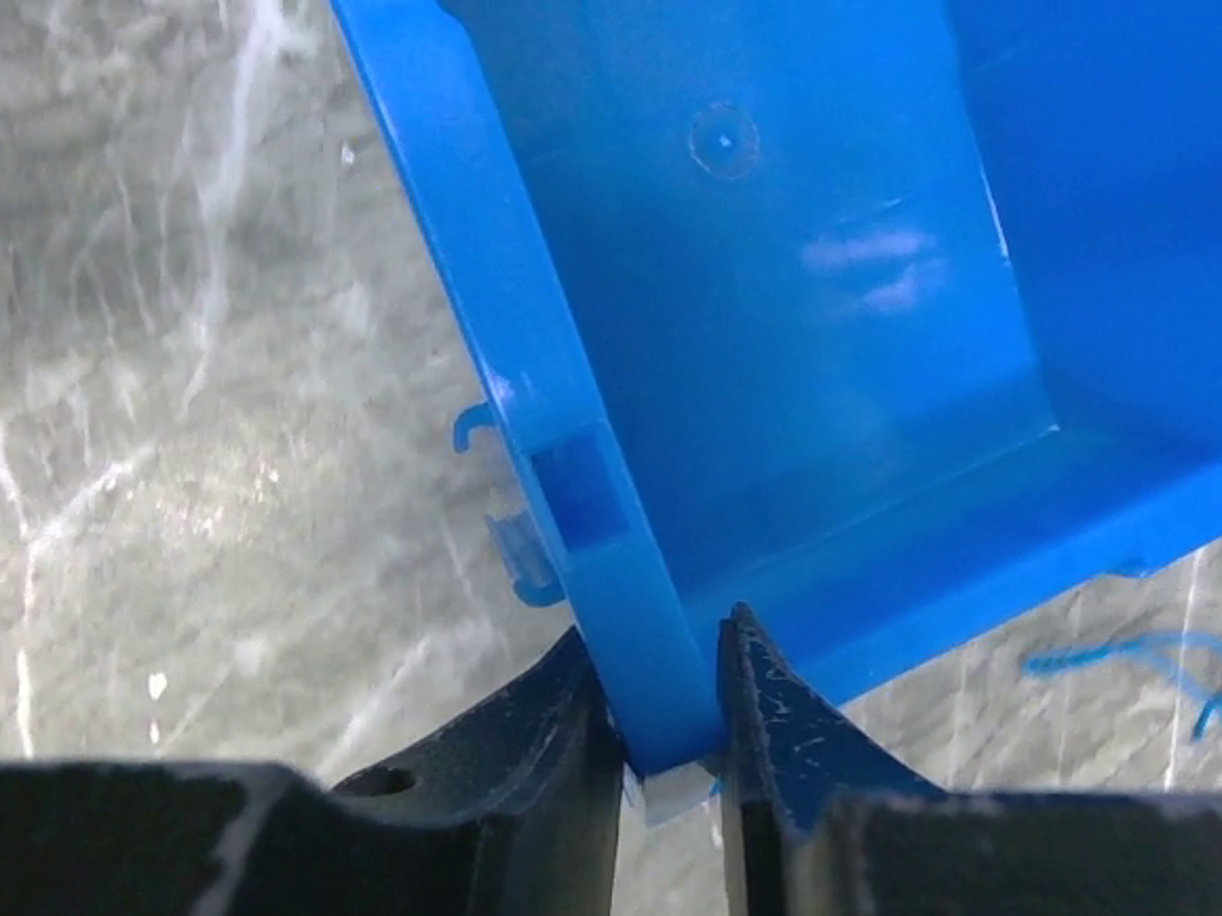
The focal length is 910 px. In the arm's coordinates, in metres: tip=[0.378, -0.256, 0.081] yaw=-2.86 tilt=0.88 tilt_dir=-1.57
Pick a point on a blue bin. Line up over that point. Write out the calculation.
Blue bin: pixel (957, 285)
Going straight down, the gripper lands at: (599, 572)
Error right in the image ≈ 0.086 m
Error up in the image ≈ 0.070 m
Image right, in the arm's axes = (cos(yaw), sin(yaw)) = (cos(-2.86), sin(-2.86)) = (-0.961, -0.278)
Image up, in the arm's axes = (-sin(yaw), cos(yaw)) = (0.278, -0.961)
Move = error right · image right + error up · image up = 0.086 · (-0.961, -0.278) + 0.070 · (0.278, -0.961) = (-0.063, -0.091) m
Target = tip + move = (0.378, -0.256) + (-0.063, -0.091) = (0.315, -0.347) m
Distance to move = √((-0.063)² + (-0.091)²) = 0.111 m
Lined up before moving (within 0.02 m)? 0.111 ≥ 0.02, so no
